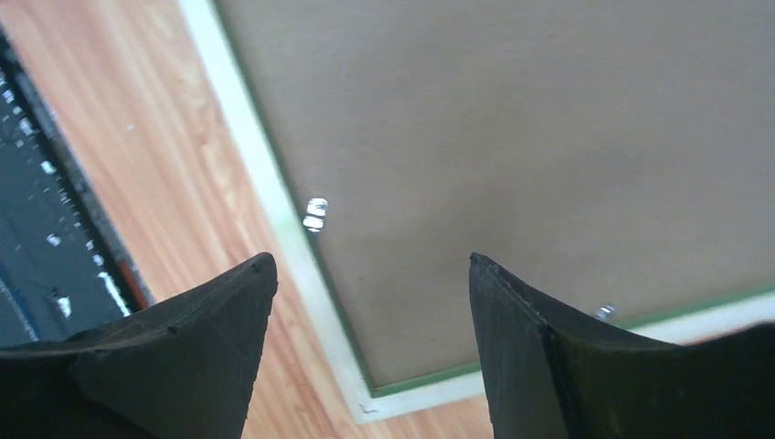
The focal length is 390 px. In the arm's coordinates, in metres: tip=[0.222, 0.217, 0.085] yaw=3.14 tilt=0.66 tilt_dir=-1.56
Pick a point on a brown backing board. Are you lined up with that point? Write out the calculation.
Brown backing board: at (539, 133)
Spot straight below the gripper: (375, 227)
Error right in the image ≈ 0.082 m
Error up in the image ≈ 0.048 m
Image right, in the arm's axes = (cos(yaw), sin(yaw)) = (cos(3.14), sin(3.14)) = (-1.000, 0.002)
Image up, in the arm's axes = (-sin(yaw), cos(yaw)) = (-0.002, -1.000)
Move = error right * image right + error up * image up = 0.082 * (-1.000, 0.002) + 0.048 * (-0.002, -1.000) = (-0.082, -0.048) m
Goal = tip + move = (0.222, 0.217) + (-0.082, -0.048) = (0.140, 0.169) m
Distance to move = sqrt((-0.082)^2 + (-0.048)^2) = 0.095 m
Lined up (within 0.02 m)? 0.095 >= 0.02, so no
